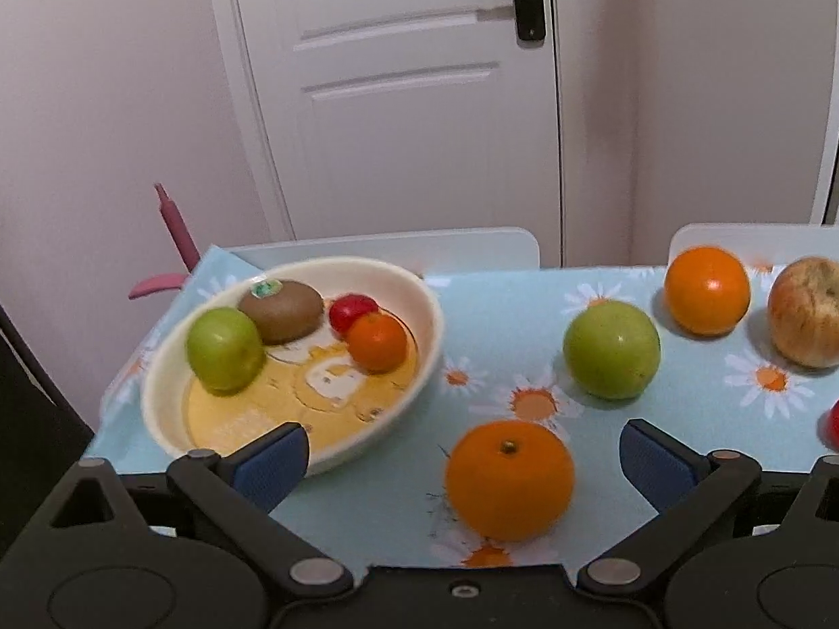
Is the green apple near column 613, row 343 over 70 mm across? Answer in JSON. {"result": false}
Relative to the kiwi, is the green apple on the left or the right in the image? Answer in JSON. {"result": "right"}
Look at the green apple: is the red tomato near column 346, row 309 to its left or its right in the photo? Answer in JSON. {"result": "left"}
